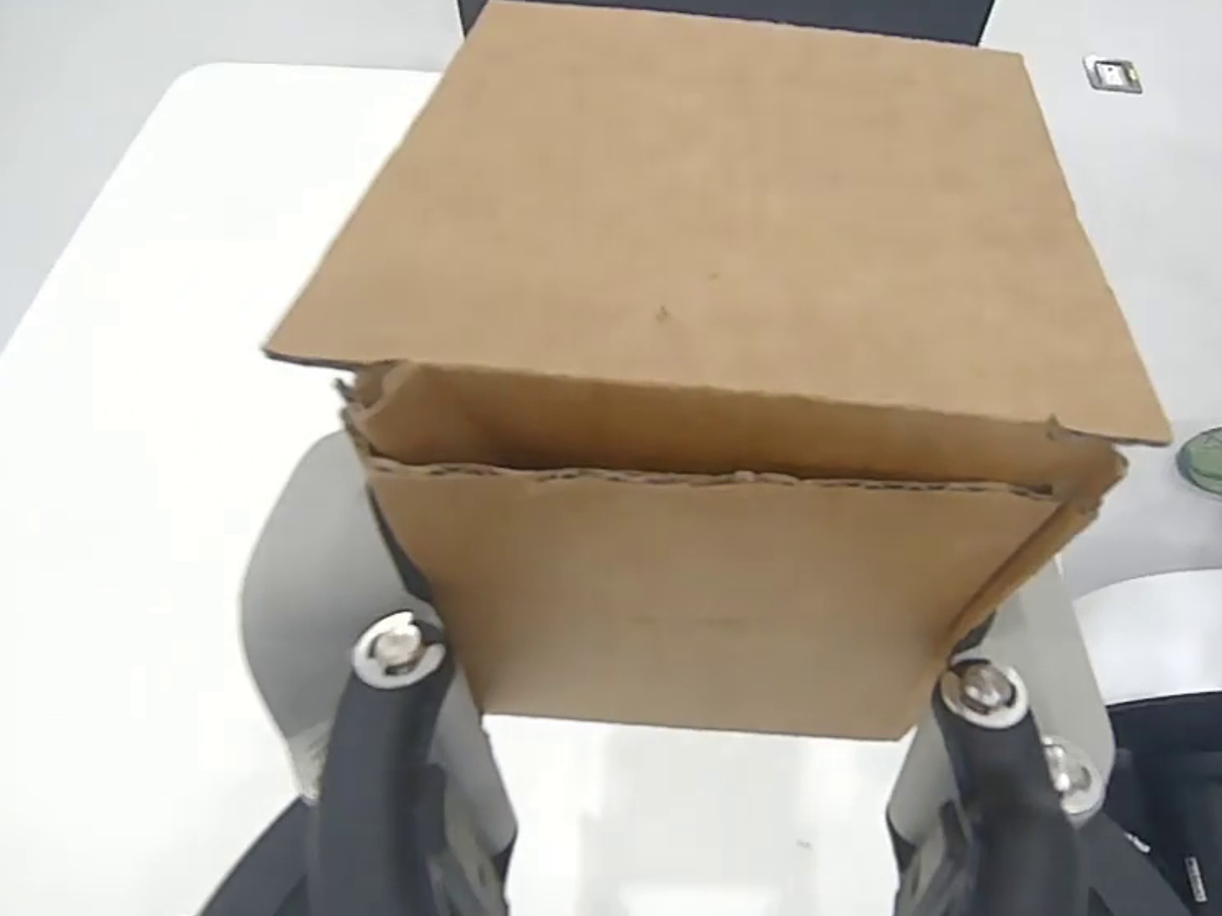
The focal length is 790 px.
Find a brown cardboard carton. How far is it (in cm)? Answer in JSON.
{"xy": [740, 347], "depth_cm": 7.1}
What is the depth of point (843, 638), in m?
0.101
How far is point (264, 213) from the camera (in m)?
0.494
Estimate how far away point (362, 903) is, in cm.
6.7
